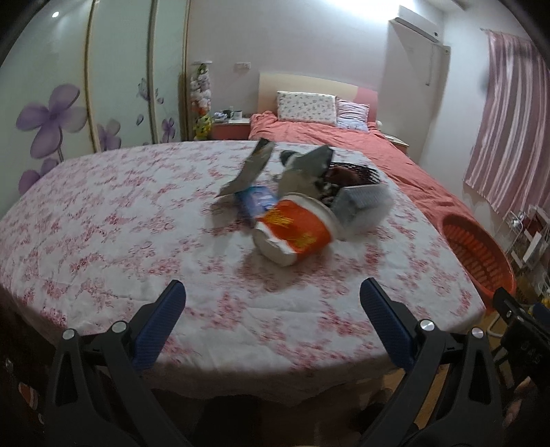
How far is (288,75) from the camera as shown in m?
1.963

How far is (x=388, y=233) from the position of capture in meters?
0.303

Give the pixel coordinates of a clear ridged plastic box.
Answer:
[364,206]

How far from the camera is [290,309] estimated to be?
194mm

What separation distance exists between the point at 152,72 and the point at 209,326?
1915 millimetres

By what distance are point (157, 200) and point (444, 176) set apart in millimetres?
3362

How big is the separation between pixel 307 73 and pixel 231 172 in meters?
2.354

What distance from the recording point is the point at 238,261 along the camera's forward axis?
0.237 meters

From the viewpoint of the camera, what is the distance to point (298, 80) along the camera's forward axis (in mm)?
1995

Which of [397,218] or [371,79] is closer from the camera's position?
[397,218]

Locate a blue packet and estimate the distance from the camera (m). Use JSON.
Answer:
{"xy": [258, 201], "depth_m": 0.296}

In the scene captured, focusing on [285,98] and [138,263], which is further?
[285,98]

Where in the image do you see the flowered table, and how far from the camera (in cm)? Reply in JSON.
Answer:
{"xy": [102, 224], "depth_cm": 26.0}

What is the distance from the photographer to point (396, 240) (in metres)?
0.291

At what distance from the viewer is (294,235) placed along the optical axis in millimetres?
235

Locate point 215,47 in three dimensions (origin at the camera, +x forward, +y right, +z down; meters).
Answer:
(1.709, -0.673, -2.019)

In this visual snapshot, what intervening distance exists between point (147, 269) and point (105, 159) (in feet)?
1.744

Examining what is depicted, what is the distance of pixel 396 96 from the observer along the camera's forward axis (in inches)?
84.69

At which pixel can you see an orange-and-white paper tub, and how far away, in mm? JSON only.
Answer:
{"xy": [295, 234], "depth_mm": 236}

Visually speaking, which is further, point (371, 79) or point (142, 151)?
point (371, 79)

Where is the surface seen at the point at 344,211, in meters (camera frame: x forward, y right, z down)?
(0.257, 0.088, -0.017)
